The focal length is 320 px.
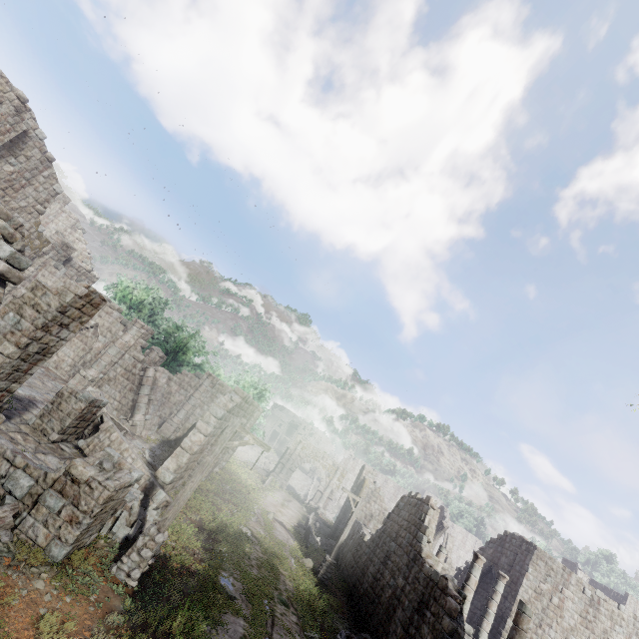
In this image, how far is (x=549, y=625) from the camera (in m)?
20.0

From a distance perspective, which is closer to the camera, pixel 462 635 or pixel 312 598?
pixel 462 635

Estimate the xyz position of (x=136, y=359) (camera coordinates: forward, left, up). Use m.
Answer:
(23.14, 13.27, -2.93)

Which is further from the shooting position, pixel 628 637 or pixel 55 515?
pixel 628 637

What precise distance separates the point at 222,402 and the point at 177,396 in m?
13.4

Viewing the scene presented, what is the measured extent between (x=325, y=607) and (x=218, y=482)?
11.1m

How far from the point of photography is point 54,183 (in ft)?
73.9

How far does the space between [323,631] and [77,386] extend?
19.8m

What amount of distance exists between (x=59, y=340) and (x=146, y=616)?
8.01 meters

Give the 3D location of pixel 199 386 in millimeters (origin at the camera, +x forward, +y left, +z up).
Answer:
(27375, 10308, -5774)

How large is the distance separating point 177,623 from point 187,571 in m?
2.31

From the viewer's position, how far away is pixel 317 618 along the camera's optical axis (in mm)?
13555

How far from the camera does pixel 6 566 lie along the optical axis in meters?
6.66

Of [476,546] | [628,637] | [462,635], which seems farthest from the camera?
[476,546]

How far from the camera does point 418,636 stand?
11836 millimetres

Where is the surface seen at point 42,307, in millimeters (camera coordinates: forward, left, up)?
(9406, 8157, 367)

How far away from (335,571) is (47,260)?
3123 centimetres

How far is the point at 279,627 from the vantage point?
35.7 ft

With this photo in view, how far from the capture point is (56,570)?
287 inches

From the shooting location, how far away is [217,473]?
24.7m

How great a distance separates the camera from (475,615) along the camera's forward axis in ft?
74.6

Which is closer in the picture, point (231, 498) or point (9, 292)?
point (231, 498)

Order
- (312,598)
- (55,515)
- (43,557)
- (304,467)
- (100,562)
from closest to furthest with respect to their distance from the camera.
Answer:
(43,557), (55,515), (100,562), (312,598), (304,467)
